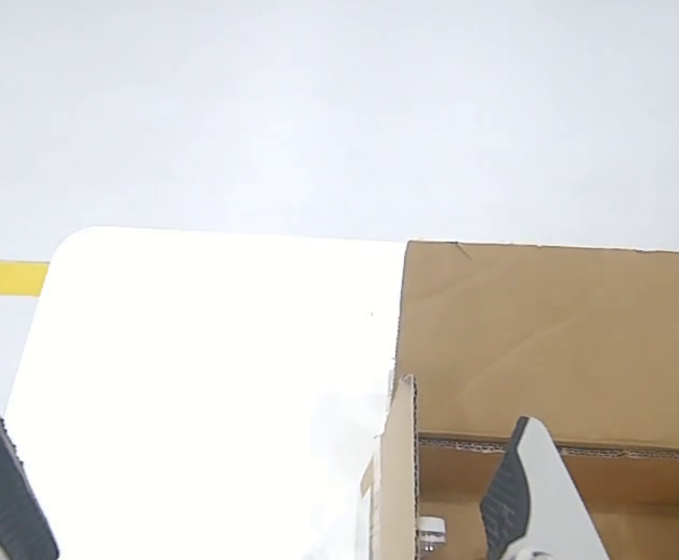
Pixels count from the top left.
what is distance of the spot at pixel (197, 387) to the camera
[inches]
19.8 inches
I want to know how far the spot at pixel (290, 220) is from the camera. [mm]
1399 millimetres
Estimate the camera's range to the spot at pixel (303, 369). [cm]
52.2 centimetres
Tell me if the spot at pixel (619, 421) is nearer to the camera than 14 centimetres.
no
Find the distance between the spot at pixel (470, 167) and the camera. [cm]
153.7 centimetres
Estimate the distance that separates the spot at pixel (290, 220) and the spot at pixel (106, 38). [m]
0.934 metres
